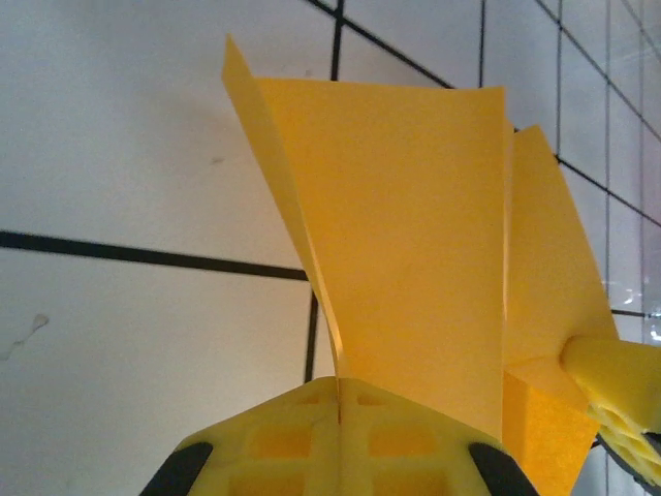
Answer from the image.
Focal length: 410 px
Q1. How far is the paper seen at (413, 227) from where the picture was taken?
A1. 13.6 centimeters

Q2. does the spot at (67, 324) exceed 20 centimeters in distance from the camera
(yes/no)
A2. no

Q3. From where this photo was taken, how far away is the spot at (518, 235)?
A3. 17.0 centimeters

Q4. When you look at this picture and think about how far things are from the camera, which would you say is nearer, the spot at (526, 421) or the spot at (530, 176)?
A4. the spot at (526, 421)

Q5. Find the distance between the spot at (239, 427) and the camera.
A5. 6.9 centimeters

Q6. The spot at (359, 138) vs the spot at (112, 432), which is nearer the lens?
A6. the spot at (112, 432)

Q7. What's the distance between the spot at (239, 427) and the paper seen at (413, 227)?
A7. 8.8 centimeters

